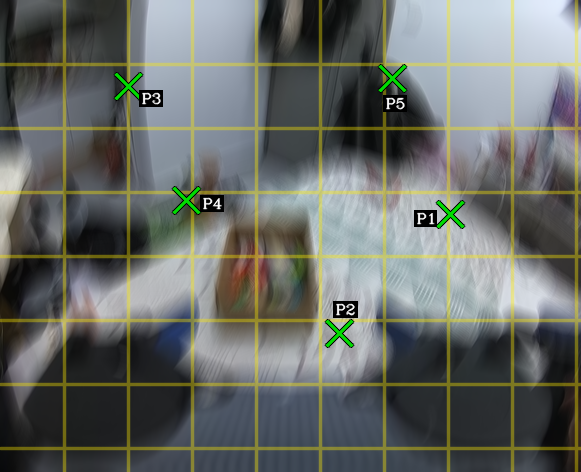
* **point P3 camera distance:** 115 cm
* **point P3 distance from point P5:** 139 cm
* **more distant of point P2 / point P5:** point P5
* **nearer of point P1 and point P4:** point P1
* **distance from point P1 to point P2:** 66 cm
